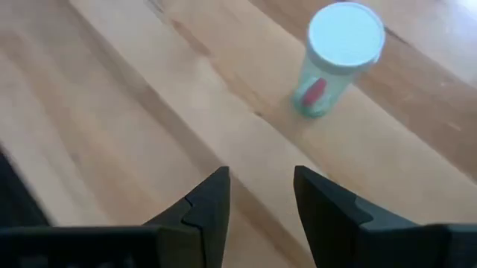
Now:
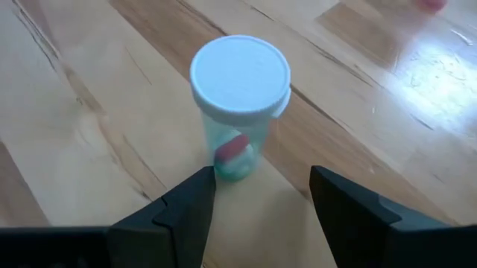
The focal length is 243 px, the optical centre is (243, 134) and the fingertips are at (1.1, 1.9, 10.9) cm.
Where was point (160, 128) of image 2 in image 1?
[261, 64]
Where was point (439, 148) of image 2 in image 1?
out of view
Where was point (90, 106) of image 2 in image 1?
[201, 51]
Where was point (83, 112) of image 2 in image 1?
[197, 56]
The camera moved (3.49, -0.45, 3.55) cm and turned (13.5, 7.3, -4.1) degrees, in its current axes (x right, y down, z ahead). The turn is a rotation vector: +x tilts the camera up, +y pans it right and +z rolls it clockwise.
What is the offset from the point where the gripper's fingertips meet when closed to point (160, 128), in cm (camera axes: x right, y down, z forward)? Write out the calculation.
In image 1: (261, 64)
Lens distortion: small
With the camera's turn undone = (261, 64) rotated by (-13.5, -7.3, 4.1) degrees = (233, 124)
Parallax in x = 233 - 160 = 73 px
Pixels from centre = 233 - 243 = -10 px
Depth = (focal length * move right - pixels from centre * move ahead) / parallax = (243 * 3.49 - (-10) * 3.55) / 73 = (848.07 - (-35.5)) / 73 = 883.57 / 73 = 12.1 cm
Right of the camera = (x - centre x) * depth / focal length = (160 - 243) * 12.1 / 243 = -4.1 cm
Down from the camera = (y - centre y) * depth / focal length = (128 - 134) * 12.1 / 243 = -0.3 cm
Offset = (right, down, depth) - fingertips = (-4.1, -0.3, 12.1) - (1.1, 1.9, 10.9) = (-5.2, -2.2, 1.2) cm
If I closed now, would that point be between the fingertips? no
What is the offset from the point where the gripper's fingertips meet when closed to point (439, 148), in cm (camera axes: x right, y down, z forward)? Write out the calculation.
In image 1: out of view, so can't triangulate
Estimated depth ~ 13.0 cm
Right of the camera ~ 10.7 cm
Down from the camera ~ 0.8 cm
Offset = (right, down, depth) - fingertips = (10.7, 0.8, 13.0) - (1.1, 1.9, 10.9) = (9.6, -1.1, 2.1) cm
If I closed now, would that point be between the fingertips? no
